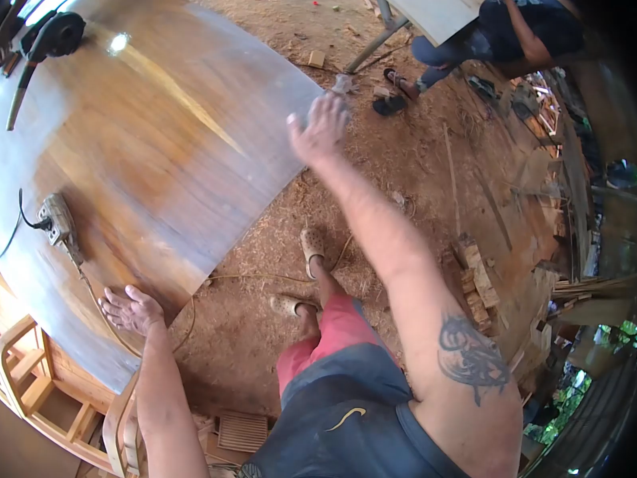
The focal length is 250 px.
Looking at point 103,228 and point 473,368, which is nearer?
point 473,368

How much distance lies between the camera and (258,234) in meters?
1.248

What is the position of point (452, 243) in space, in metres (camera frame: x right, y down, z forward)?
(1.004, 0.019, 1.651)

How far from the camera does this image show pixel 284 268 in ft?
4.282

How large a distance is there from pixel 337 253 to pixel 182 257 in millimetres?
1002

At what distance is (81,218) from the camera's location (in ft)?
1.222

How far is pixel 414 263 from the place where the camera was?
31.1 cm

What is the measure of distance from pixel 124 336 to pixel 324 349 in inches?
22.07

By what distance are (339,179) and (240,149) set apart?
21.5 cm

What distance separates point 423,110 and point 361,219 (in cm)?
150.6

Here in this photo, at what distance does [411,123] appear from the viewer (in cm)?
140.4

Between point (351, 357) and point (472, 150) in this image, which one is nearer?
point (351, 357)

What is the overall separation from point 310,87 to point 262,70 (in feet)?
0.378

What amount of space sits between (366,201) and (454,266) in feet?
4.739

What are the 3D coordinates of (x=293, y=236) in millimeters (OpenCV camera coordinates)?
(-129, -13, 1284)

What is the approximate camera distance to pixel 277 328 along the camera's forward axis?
4.484 ft

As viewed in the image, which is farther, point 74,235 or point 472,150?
point 472,150

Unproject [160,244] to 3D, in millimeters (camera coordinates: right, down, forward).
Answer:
(-334, 9, 447)

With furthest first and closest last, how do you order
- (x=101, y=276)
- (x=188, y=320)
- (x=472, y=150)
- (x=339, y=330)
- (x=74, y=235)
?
(x=472, y=150) > (x=188, y=320) > (x=339, y=330) > (x=101, y=276) > (x=74, y=235)

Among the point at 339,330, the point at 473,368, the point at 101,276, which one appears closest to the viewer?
the point at 473,368

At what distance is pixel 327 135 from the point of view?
1.527 feet

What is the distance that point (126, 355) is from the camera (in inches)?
17.41

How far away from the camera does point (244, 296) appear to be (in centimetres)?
128.5
